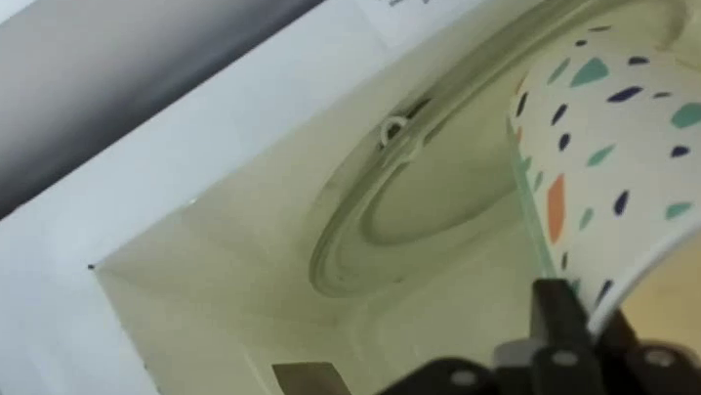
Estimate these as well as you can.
* **the white paper cup @ [637, 137] range from camera:** 0.164 meters
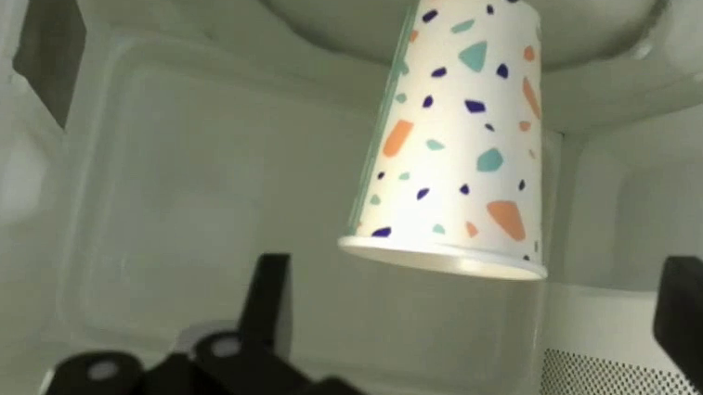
* **the cavity wall @ [208, 183] range from camera:** 0.451 meters
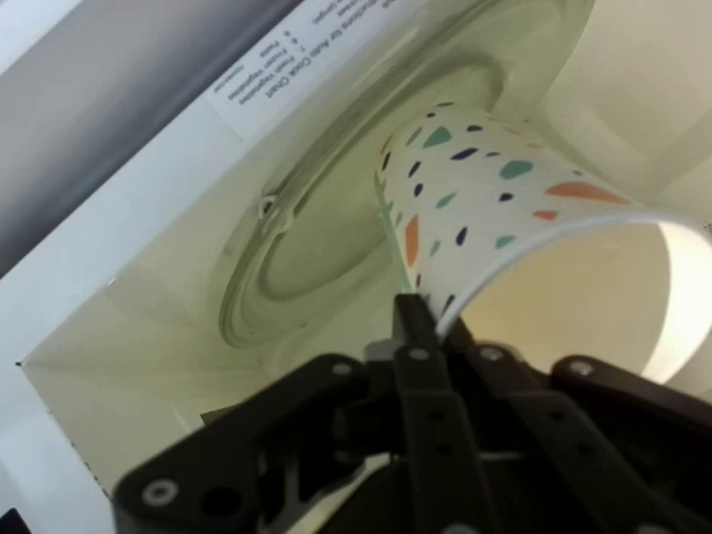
* **the speckled cup @ [503, 193] range from camera:** 0.165 meters
